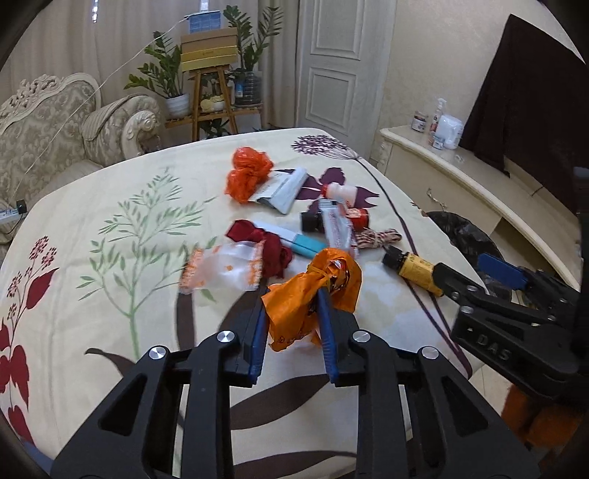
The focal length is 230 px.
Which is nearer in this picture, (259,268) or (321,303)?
(321,303)

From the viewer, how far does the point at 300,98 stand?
1.86m

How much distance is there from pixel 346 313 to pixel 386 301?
10.4cm

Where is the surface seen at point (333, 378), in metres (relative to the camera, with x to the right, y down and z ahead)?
(0.013, 0.047, 0.065)

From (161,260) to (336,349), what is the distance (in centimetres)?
19.4

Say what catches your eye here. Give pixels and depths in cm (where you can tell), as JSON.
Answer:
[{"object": "grey packet", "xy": [284, 192], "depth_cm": 26.3}, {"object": "dark red rag", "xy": [274, 250], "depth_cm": 17.8}, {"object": "red-orange bag", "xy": [247, 177], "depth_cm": 26.2}, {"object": "small white bottle", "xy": [341, 192], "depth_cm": 25.6}, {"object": "crumpled orange bag", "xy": [313, 295], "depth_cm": 11.1}, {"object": "clear wrapper", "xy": [221, 269]}]

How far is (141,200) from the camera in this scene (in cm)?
26.6

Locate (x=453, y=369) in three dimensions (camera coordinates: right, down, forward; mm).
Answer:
(54, 45, 54)

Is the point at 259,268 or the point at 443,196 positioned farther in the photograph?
the point at 443,196

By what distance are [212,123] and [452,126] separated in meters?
1.28

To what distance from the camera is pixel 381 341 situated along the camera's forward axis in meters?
0.07

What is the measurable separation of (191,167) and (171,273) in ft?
0.69

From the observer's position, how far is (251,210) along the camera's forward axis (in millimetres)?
256

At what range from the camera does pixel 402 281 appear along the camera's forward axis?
0.20 metres

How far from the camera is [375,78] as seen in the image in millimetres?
1225

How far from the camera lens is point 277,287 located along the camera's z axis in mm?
109

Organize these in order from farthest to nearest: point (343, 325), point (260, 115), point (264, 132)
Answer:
1. point (260, 115)
2. point (264, 132)
3. point (343, 325)

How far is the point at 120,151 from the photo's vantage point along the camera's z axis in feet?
2.35
